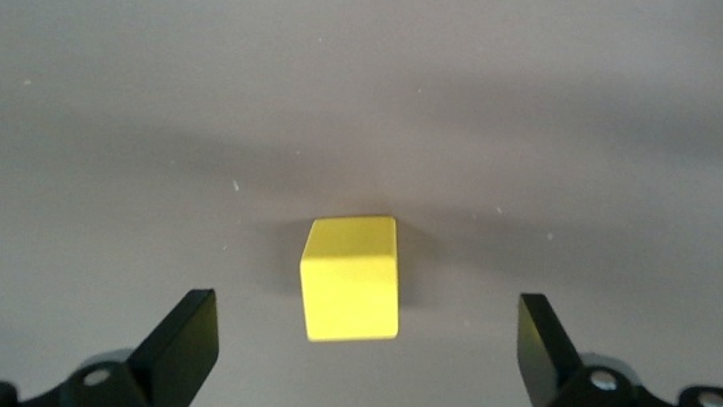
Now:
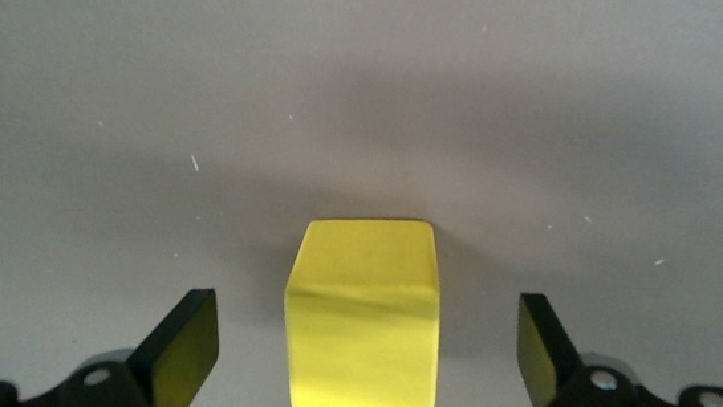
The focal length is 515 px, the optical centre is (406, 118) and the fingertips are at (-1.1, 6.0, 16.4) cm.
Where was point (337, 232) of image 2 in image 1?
[333, 227]
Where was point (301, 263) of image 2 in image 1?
[310, 246]
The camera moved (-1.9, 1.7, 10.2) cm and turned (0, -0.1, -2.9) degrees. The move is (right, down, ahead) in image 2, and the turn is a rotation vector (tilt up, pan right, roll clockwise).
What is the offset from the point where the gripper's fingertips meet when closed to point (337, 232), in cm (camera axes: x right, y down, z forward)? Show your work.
In image 1: (333, 227)
Lens distortion: small
Corrected for the turn = (333, 227) rotated by (0, 0.1, 2.9) degrees = (328, 223)
Shift in x = 328 - 337 = -9 px, too small to triangulate
Estimated depth: about 19.9 cm
Right of the camera = (x - centre x) * depth / focal length = (337 - 406) * 19.9 / 515 = -2.7 cm
Down from the camera = (y - centre y) * depth / focal length = (232 - 118) * 19.9 / 515 = 4.4 cm
From the fingertips = (right, down, depth) - fingertips = (-2.7, 4.4, 19.9) - (-1.1, 6.0, 16.4) = (-1.6, -1.6, 3.5) cm
Between the fingers? no
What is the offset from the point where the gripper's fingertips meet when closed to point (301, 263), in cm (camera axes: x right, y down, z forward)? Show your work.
In image 1: (310, 246)
Lens distortion: small
Corrected for the turn = (310, 246) rotated by (0, 0.1, 2.9) degrees = (305, 241)
Shift in y = 241 - 263 = -22 px
Pixels from centre = 241 - 118 = 123 px
Depth = (focal length * move down - pixels from centre * move ahead) / shift = (515 * 1.7 - 123 * 10.2) / (-22) = (875.5 - 1254.6) / (-22) = -379.1 / (-22) = 17.2 cm
Right of the camera = (x - centre x) * depth / focal length = (301 - 406) * 17.2 / 515 = -3.5 cm
Down from the camera = (y - centre y) * depth / focal length = (263 - 118) * 17.2 / 515 = 4.8 cm
From the fingertips = (right, down, depth) - fingertips = (-3.5, 4.8, 17.2) - (-1.1, 6.0, 16.4) = (-2.4, -1.2, 0.8) cm
Between the fingers? maybe
